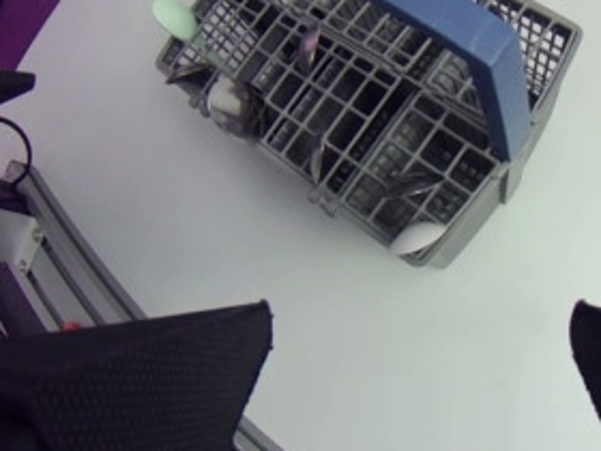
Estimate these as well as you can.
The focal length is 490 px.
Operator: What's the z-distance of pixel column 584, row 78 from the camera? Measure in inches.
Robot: About 12.0 inches
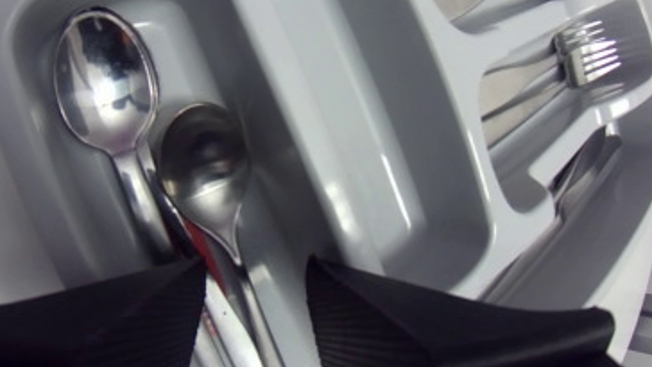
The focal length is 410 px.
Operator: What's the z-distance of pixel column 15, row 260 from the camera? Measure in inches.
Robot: About 3.8 inches
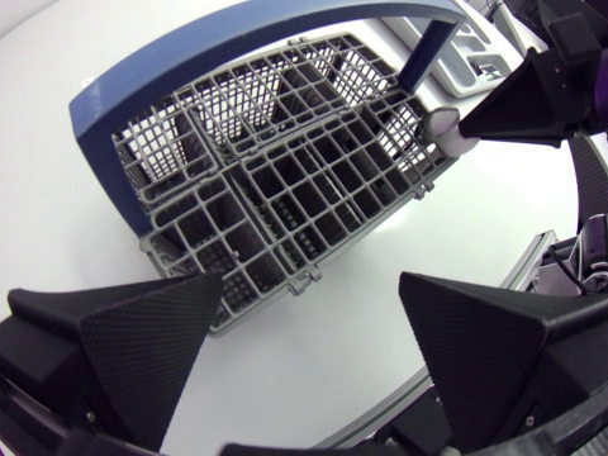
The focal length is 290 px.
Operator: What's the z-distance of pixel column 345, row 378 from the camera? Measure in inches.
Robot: About 9.9 inches
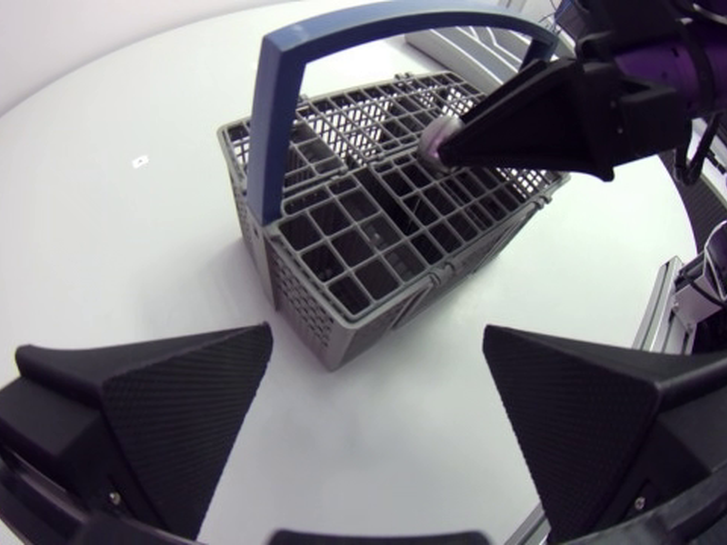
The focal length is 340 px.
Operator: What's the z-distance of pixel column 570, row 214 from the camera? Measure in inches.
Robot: About 15.1 inches
